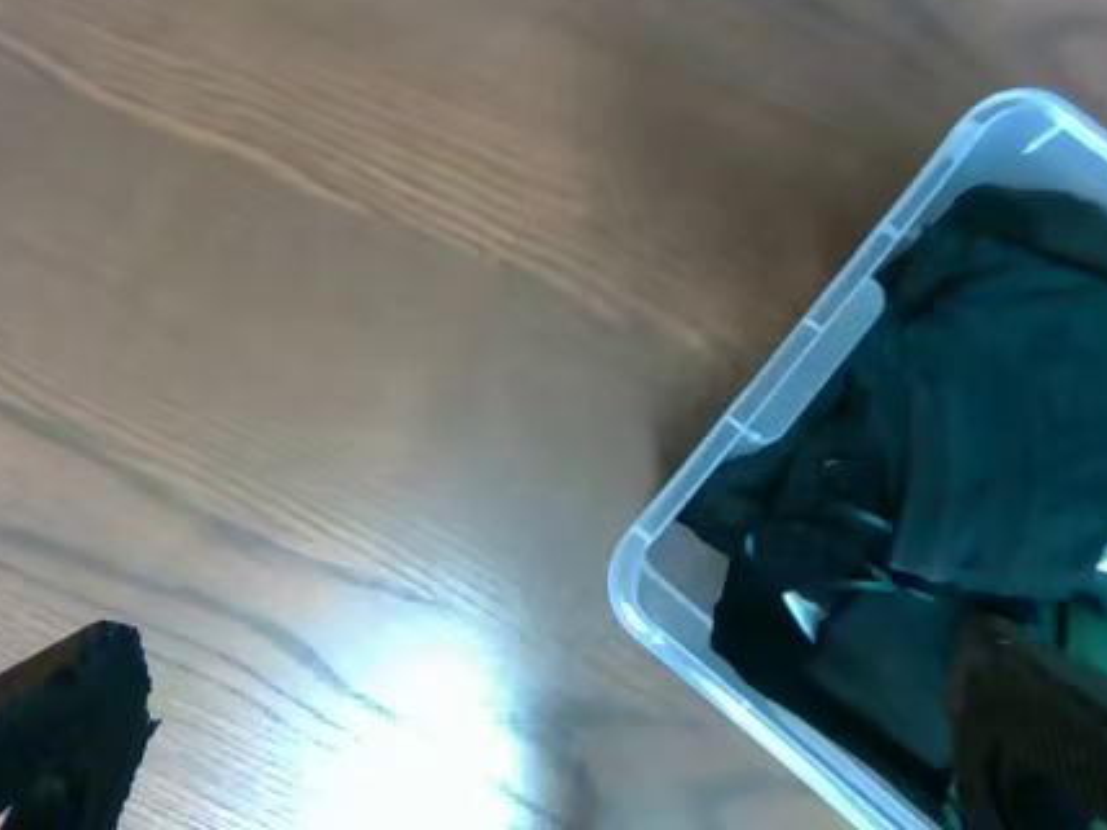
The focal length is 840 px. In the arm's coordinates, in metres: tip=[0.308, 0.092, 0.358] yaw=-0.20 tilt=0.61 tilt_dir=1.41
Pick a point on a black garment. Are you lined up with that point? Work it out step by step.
Black garment: at (1064, 420)
Where the gripper would land if it went straight down: (540, 530)
Offset right in the image ≈ 0.201 m
Offset up in the image ≈ 0.049 m
Image right, in the arm's axes = (cos(yaw), sin(yaw)) = (cos(-0.20), sin(-0.20)) = (0.980, -0.199)
Image up, in the arm's axes = (-sin(yaw), cos(yaw)) = (0.199, 0.980)
Move = offset right * image right + offset up * image up = 0.201 * (0.980, -0.199) + 0.049 * (0.199, 0.980) = (0.207, 0.008) m
Target = tip + move = (0.308, 0.092) + (0.207, 0.008) = (0.515, 0.100) m
Length of the move = sqrt(0.207^2 + 0.008^2) = 0.207 m
Lined up (within 0.02 m)? 0.207 >= 0.02, so no
